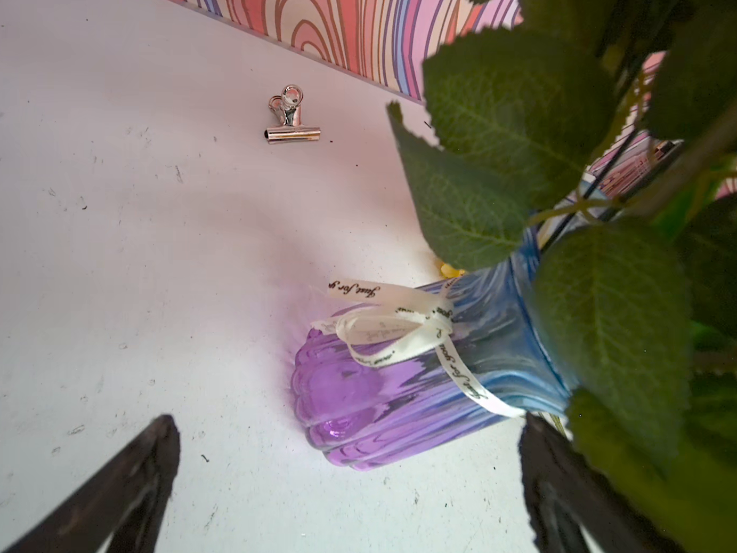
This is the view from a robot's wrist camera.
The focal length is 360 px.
Estimate the left/right move needed to align the gripper with the silver binder clip at column 285, row 103. Report lengths in m. Answer in JSON. Count left as positive.
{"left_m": 0.063}

From the camera, how far is the silver binder clip at column 285, row 103? Report lengths in m. Answer in JSON.
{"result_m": 0.385}

What's the vertical misalignment between the gripper heading and the silver binder clip at column 285, row 103, seen in the wrist cam? Report lengths in m. Answer in JSON. Use signs: + is up.
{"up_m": 0.031}

